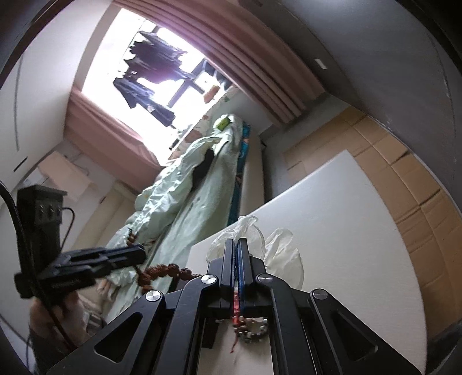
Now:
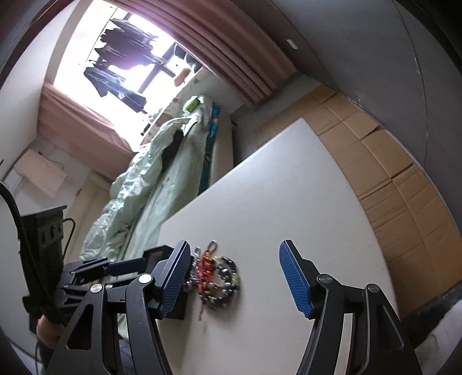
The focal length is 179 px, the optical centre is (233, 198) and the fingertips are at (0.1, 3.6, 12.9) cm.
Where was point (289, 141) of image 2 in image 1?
[334, 173]
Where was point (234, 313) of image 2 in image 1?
[270, 349]
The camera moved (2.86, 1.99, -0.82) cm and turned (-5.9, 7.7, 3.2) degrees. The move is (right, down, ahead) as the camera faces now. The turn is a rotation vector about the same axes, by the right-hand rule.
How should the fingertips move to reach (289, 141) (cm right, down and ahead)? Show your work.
Same point in image 1: (334, 173)
Lens distortion: too large to triangulate
Depth by eye ~ 24.5 cm
Right of the camera ~ 8.2 cm
Down from the camera ~ -8.5 cm
From the fingertips = (right, down, depth) - fingertips = (8.2, -8.5, 24.5) - (0.1, 3.6, 12.9) = (8.1, -12.1, 11.6) cm
Between the fingers? no
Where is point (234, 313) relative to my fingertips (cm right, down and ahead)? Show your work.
Same point in image 1: (270, 349)
Lens distortion: too large to triangulate
Depth by eye ~ 17.1 cm
Right of the camera ~ 0.1 cm
Down from the camera ~ 13.0 cm
From the fingertips = (right, down, depth) - fingertips = (0.1, 13.0, 17.1) - (0.1, 3.6, 12.9) = (0.0, 9.4, 4.2) cm
Between the fingers? no
